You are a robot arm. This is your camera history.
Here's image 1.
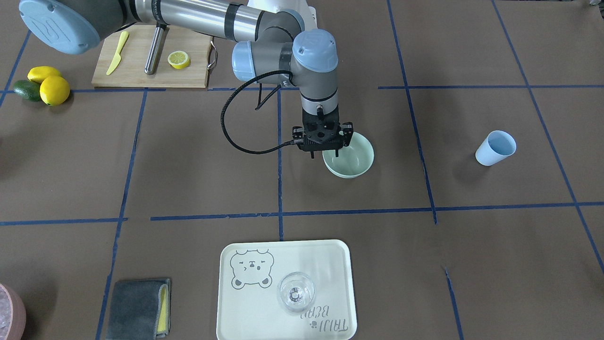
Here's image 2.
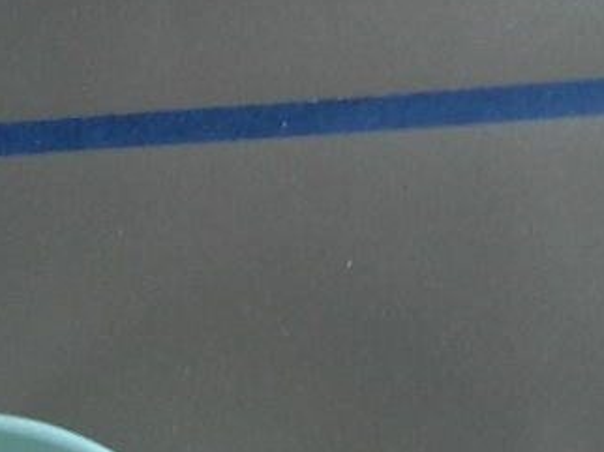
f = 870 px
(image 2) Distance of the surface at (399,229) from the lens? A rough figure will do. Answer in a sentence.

Seen from the camera, the surface at (399,229) lies at a depth of 9in.

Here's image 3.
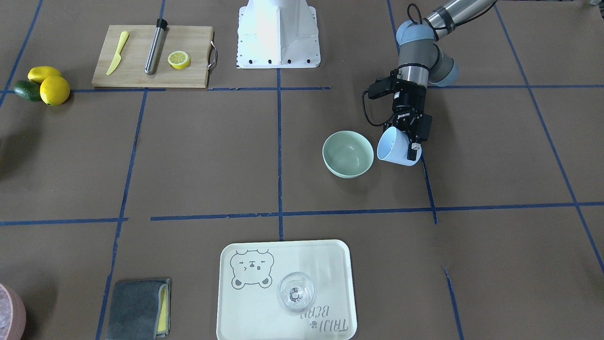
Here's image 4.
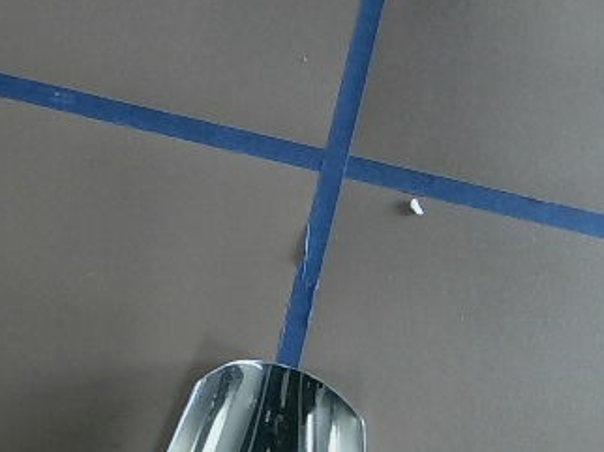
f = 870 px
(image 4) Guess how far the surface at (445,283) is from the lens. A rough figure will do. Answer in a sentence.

The distance between the lens and the surface at (445,283) is 15in.

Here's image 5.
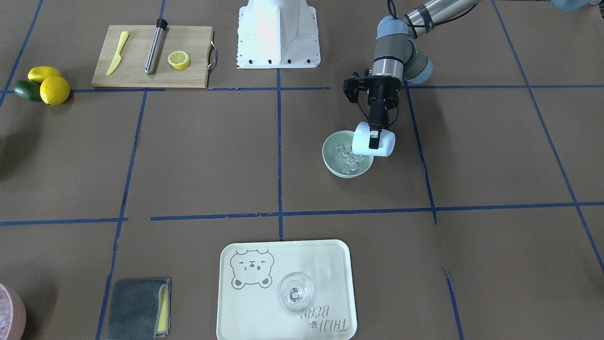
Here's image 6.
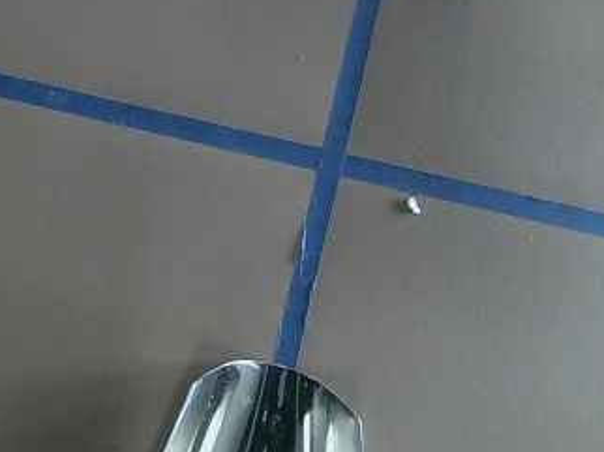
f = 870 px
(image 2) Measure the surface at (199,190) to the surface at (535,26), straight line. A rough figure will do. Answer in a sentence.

The actual distance between the surface at (199,190) and the surface at (535,26) is close to 4in.

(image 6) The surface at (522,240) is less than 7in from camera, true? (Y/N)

N.

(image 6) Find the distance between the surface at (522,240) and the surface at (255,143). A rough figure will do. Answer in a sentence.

A string stretched from the surface at (522,240) to the surface at (255,143) would measure 5in.

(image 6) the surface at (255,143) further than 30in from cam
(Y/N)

N.

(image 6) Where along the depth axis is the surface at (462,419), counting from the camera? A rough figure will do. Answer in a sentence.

The camera sees the surface at (462,419) at a depth of 15in.

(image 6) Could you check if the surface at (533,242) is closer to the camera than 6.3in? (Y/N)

N.

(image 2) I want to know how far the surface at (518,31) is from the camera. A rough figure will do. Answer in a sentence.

As far as I can tell, the surface at (518,31) is 9in from the camera.

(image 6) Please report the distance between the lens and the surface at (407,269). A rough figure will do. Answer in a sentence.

Relative to the camera, the surface at (407,269) sits at a depth of 15in.

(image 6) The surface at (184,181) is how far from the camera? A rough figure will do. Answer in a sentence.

As far as I can tell, the surface at (184,181) is 14in from the camera.

